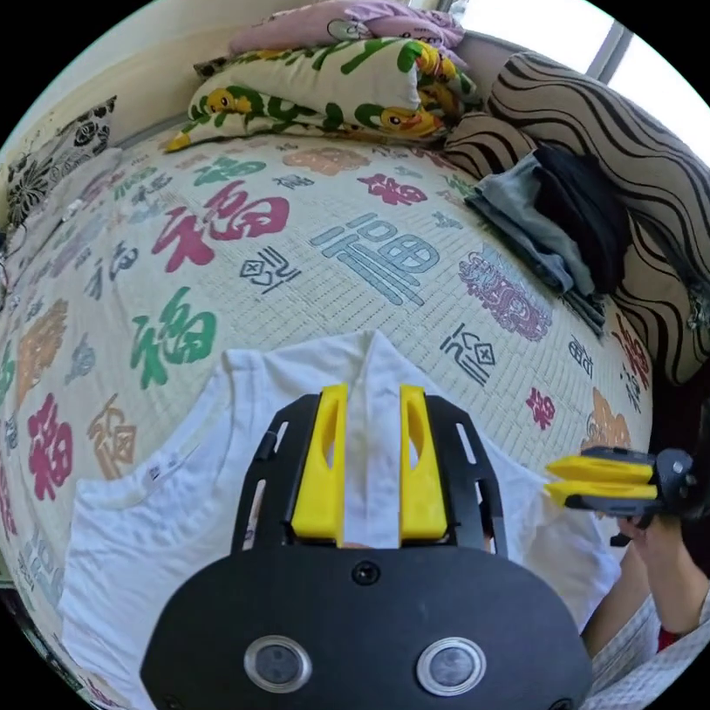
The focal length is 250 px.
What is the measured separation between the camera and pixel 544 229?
0.359 m

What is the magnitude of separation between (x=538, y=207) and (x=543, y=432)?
0.468 meters

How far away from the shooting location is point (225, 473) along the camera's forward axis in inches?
7.29

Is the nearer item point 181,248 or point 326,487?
point 326,487

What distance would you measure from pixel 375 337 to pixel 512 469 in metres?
0.212

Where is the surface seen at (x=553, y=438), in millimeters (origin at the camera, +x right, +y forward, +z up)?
(253, 237, -101)

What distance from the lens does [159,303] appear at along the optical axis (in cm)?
25.5

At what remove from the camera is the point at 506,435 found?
9.15 inches

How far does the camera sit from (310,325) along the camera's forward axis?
263mm

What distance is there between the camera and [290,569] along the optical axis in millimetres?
42

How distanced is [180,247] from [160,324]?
145 millimetres

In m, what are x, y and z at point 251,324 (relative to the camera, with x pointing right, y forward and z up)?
(-0.112, 0.255, 0.035)

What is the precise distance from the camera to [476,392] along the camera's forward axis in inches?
9.92

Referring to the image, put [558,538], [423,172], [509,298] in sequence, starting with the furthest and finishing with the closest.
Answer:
[423,172] > [509,298] > [558,538]

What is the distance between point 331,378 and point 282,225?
0.842 feet

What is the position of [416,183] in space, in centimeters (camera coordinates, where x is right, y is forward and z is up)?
(13.4, 48.6, 40.2)

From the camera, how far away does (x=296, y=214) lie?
357 mm

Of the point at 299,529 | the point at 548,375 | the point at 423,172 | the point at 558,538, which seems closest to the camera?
the point at 299,529

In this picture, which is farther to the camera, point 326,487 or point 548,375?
point 548,375

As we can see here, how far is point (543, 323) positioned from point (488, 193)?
0.297m

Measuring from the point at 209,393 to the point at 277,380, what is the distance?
70 millimetres

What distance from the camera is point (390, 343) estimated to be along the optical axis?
0.265 meters

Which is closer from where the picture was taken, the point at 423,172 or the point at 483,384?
the point at 483,384
